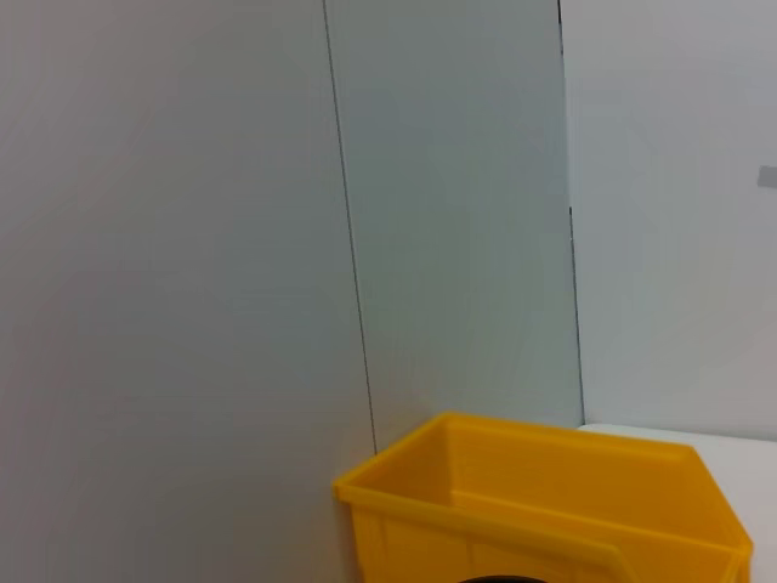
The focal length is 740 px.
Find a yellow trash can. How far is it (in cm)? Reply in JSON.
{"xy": [534, 491], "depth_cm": 53.1}
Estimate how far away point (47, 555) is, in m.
0.307
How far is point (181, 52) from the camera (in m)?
0.357
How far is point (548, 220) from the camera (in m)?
0.752
